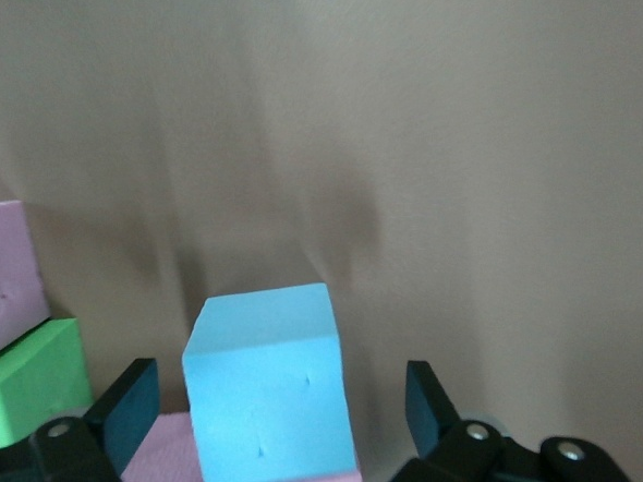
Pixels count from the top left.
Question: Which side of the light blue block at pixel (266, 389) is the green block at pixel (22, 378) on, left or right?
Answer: left

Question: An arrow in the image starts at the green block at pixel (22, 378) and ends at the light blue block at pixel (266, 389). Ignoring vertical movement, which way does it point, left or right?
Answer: right

